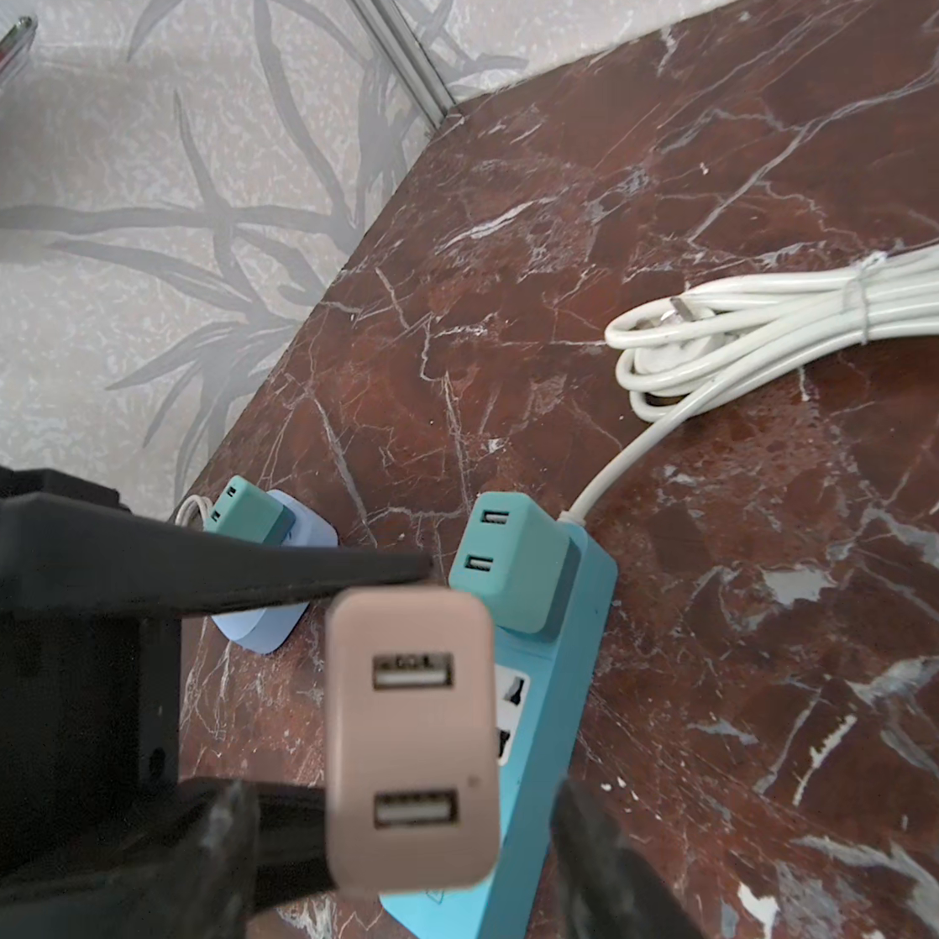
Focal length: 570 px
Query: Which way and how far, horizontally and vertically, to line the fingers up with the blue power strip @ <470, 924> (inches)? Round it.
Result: 1 right, 5 down
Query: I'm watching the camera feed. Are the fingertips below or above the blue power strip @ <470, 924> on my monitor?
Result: above
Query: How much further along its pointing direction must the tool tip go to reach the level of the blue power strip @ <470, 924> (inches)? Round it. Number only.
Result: 2
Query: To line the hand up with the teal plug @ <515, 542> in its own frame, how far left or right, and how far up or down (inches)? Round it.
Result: 2 right, 1 down
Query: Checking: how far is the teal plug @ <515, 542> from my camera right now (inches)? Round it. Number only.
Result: 8
